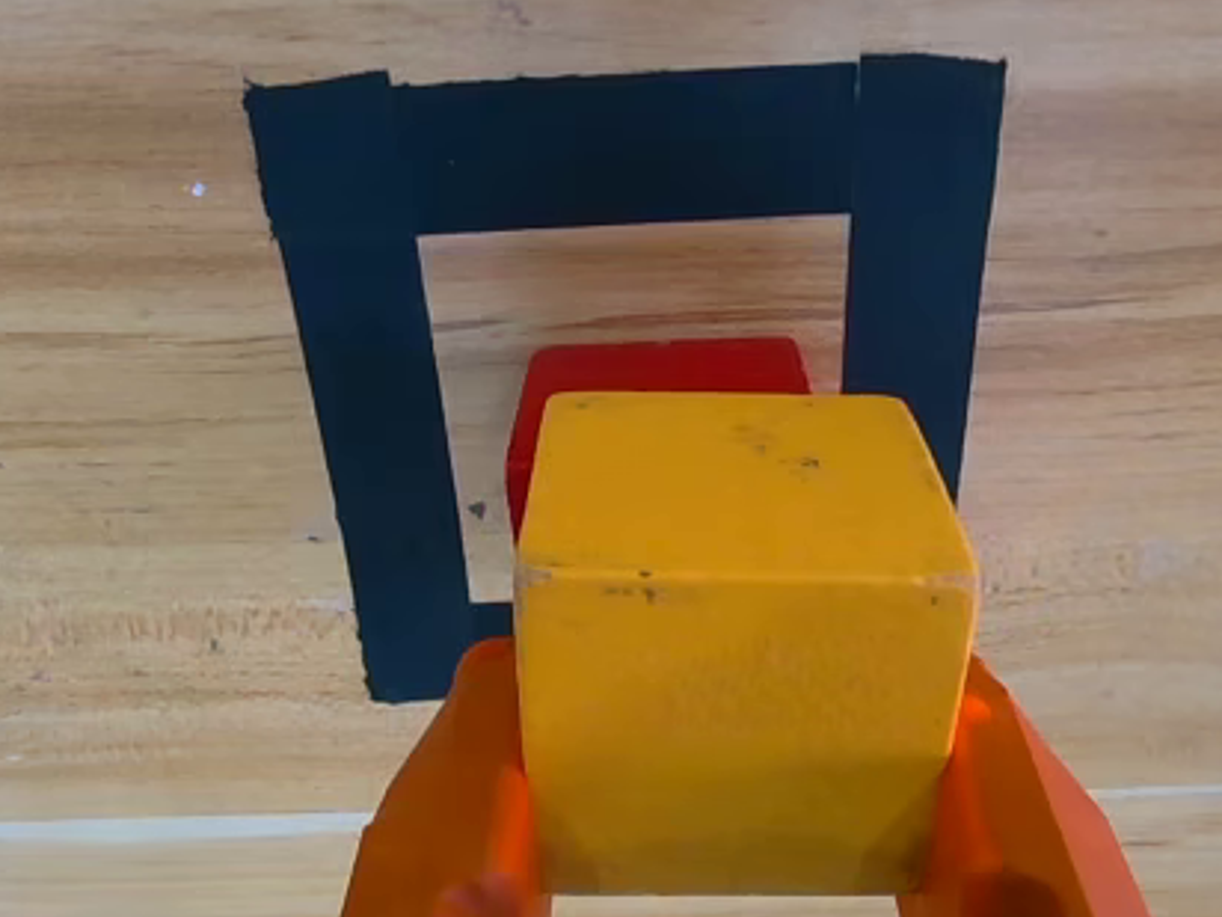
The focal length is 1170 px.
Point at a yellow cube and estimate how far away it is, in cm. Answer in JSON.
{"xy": [745, 565], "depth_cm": 10.7}
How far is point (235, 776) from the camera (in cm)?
22.1
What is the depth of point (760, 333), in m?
0.175
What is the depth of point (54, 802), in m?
0.224
